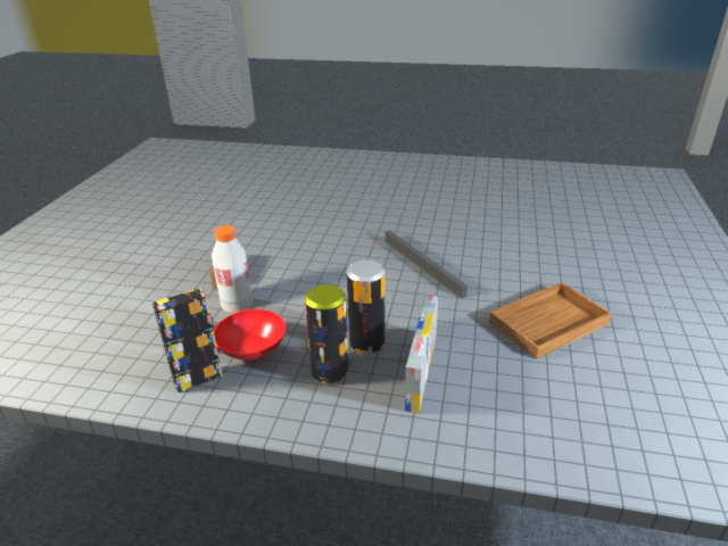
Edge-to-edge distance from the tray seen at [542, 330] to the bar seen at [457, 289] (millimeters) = 74 mm
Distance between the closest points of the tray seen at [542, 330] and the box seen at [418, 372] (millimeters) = 94 mm
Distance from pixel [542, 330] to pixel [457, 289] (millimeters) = 153 mm
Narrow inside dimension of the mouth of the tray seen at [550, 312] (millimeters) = 94 mm
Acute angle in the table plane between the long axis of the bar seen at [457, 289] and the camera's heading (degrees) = 31°
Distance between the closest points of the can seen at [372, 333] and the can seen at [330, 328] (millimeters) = 26 mm
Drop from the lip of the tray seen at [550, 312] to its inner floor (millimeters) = 18 mm
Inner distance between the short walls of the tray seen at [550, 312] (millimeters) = 147 mm
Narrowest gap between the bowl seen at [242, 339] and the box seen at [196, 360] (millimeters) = 5 mm
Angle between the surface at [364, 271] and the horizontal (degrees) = 1°
